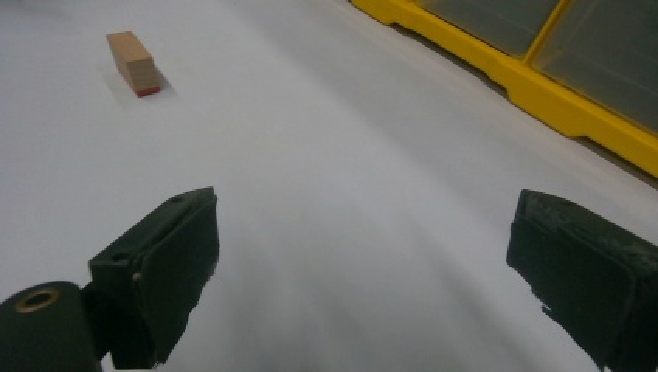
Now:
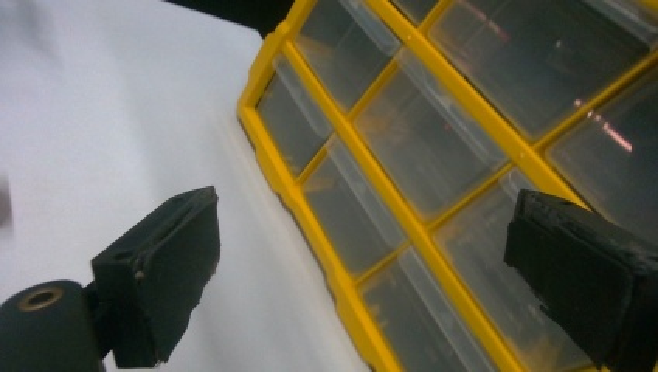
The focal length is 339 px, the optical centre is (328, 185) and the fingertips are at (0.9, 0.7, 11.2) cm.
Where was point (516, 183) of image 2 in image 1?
out of view
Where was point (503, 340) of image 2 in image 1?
out of view
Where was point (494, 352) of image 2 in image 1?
out of view
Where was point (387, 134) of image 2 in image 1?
out of view
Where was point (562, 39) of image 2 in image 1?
out of view
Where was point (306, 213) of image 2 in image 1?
[435, 21]
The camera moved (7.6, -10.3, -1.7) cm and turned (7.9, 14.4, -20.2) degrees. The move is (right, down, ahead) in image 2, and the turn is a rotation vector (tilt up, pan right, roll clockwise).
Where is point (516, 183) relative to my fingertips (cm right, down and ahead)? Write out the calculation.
In image 1: out of view, so can't triangulate
Depth by eye ≈ 21.5 cm
Right of the camera = (x − centre x) × depth ÷ focal length = (516 − 328) × 21.5 ÷ 339 = 11.9 cm
Down from the camera = (y − centre y) × depth ÷ focal length = (183 − 185) × 21.5 ÷ 339 = -0.1 cm
From the fingertips = (right, down, depth) − fingertips = (11.9, -0.1, 21.5) − (0.9, 0.7, 11.2) = (11.0, -0.8, 10.3) cm
Is that point where the fingertips would close? no
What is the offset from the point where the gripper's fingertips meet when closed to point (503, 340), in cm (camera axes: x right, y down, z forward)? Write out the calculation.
In image 1: out of view, so can't triangulate
Depth by eye ≈ 22.9 cm
Right of the camera ≈ 12.0 cm
Down from the camera ≈ 10.6 cm
From the fingertips = (right, down, depth) − fingertips = (12.0, 10.6, 22.9) − (0.9, 0.7, 11.2) = (11.1, 9.9, 11.7) cm
Is that point where the fingertips would close? no
